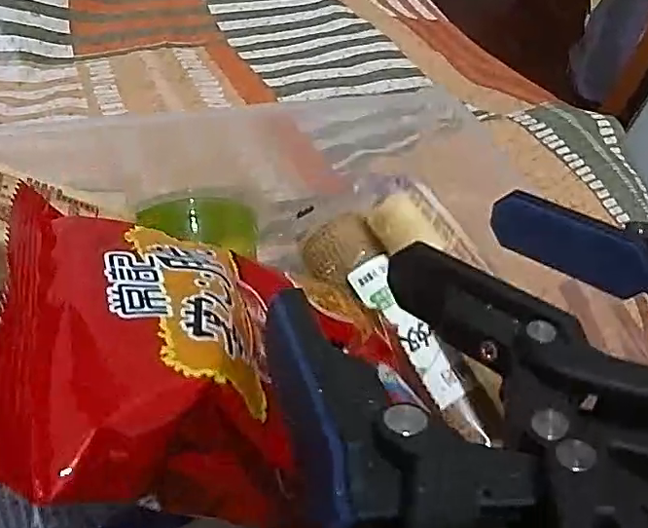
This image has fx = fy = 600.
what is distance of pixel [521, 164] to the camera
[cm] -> 32.9 cm
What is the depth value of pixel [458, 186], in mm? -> 310 mm
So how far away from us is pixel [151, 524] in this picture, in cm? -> 12.7 cm
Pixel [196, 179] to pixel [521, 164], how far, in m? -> 0.208 m
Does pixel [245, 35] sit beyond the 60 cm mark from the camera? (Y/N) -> N
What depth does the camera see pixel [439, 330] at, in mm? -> 138 mm
